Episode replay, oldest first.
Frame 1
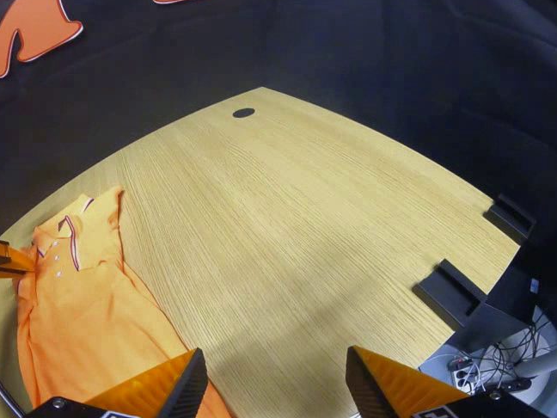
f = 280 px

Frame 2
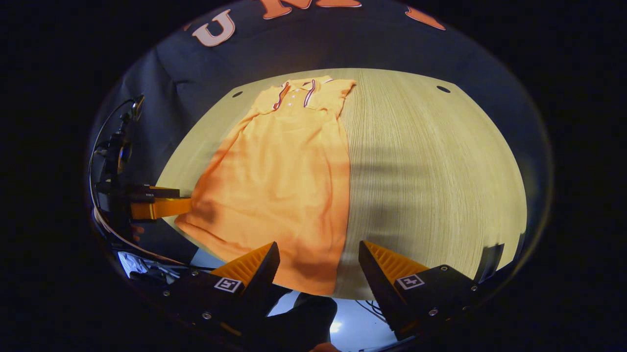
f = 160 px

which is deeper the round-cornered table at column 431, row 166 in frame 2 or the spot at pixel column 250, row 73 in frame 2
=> The spot at pixel column 250, row 73 in frame 2 is farther.
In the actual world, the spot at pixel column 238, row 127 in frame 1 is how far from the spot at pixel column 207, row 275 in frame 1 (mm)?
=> My estimate is 391 mm.
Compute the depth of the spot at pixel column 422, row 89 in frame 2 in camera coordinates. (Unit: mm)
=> It's roughly 320 mm from the lens.
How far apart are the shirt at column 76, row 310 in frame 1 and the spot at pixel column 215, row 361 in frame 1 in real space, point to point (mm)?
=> Straight line: 231 mm.
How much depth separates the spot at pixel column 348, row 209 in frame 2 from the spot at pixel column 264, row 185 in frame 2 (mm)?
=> The spot at pixel column 264, row 185 in frame 2 sits 43 mm further back.
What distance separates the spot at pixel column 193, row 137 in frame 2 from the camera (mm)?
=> Estimated at 441 mm.
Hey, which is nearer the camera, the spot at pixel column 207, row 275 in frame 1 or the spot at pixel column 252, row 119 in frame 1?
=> It's the spot at pixel column 207, row 275 in frame 1.
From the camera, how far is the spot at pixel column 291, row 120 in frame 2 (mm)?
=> It's roughly 320 mm from the lens.
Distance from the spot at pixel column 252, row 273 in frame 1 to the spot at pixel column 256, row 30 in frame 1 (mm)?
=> Looks like 659 mm.
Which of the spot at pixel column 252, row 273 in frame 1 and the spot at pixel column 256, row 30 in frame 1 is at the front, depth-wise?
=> The spot at pixel column 252, row 273 in frame 1 is closest.
